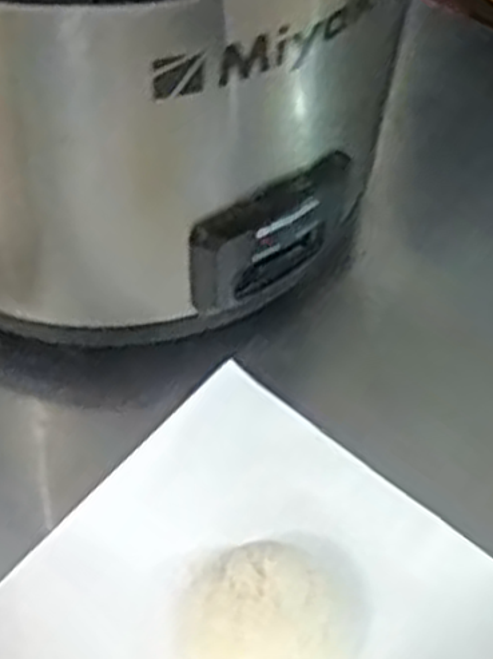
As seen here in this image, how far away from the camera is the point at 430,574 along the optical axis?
589mm

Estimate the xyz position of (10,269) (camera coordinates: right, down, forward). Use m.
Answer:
(-0.152, -0.039, 0.619)

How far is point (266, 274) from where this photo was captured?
610 mm

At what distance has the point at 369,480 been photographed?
622 mm

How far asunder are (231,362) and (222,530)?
0.363 ft

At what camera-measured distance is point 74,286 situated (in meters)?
0.640

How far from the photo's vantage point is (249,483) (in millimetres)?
621

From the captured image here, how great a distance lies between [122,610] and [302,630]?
109 millimetres

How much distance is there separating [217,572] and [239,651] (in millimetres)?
50

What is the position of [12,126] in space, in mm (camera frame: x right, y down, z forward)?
(-132, -115, 541)

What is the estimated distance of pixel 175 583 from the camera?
1.916ft

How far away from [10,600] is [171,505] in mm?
114

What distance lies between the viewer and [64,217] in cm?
60.0

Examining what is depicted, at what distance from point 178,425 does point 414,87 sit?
0.280 meters

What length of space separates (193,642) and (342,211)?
271mm

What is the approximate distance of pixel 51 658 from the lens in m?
0.547

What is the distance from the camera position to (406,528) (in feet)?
1.983

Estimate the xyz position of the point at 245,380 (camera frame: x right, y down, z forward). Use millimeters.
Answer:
(-2, 33, 649)
